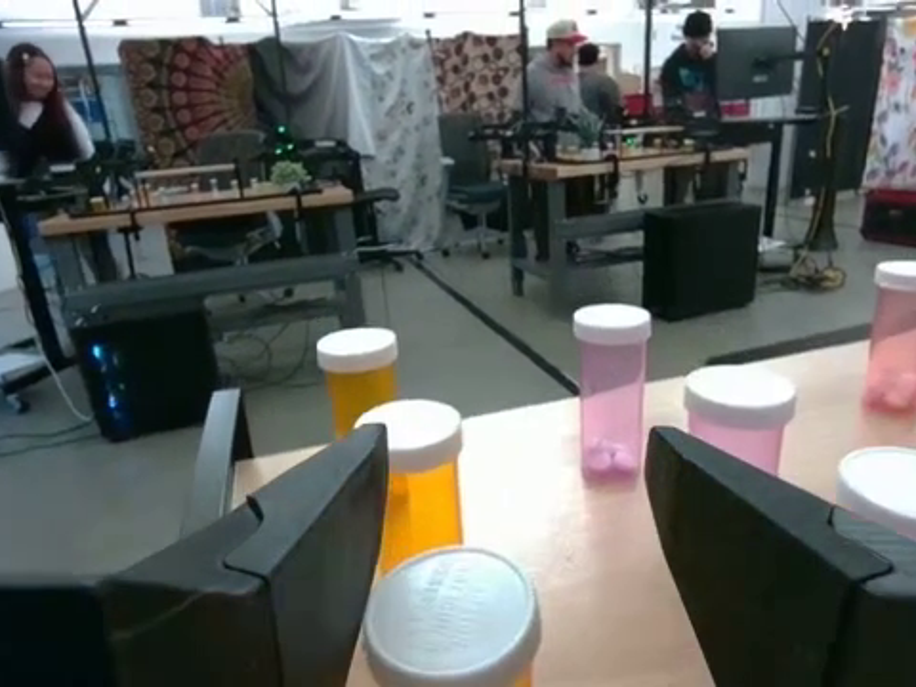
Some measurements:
**can you tell me if the white cap @ (x=451, y=619) is down or up from the orange medicine bottle @ (x=420, y=422) in the picture?**
down

**When the orange medicine bottle @ (x=420, y=422) is the comparison point, does the white cap @ (x=451, y=619) sit farther from the camera or closer to it?**
closer

**Starting at the white cap @ (x=451, y=619) in the picture, would you move down or up to reach the white-capped pink bottle @ (x=611, y=325)?**
up

**The white cap @ (x=451, y=619) is the goal; which way does the white-capped pink bottle @ (x=611, y=325) move relative to the camera: farther or closer?**
closer

**In the frame, is the orange medicine bottle @ (x=420, y=422) to the right or to the left of the white-capped pink bottle @ (x=611, y=325)?**
left

**Horizontally, relative to the white cap @ (x=451, y=619), is the white-capped pink bottle @ (x=611, y=325) left or right in the picture?**
right

